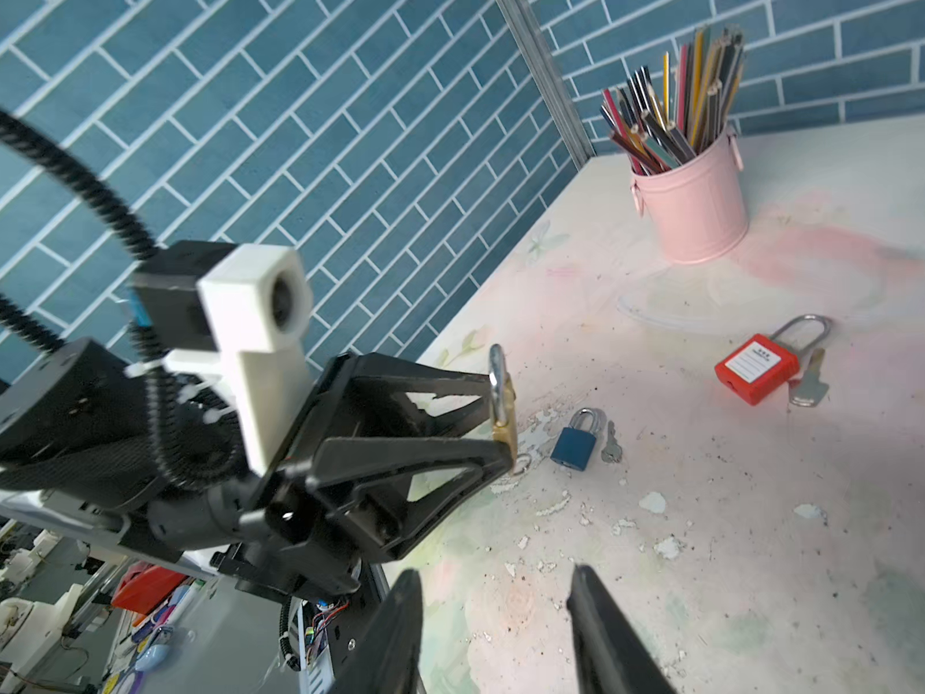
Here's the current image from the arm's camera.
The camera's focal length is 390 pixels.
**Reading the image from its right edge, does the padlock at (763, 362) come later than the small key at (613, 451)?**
no

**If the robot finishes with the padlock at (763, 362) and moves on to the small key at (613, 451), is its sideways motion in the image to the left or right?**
left

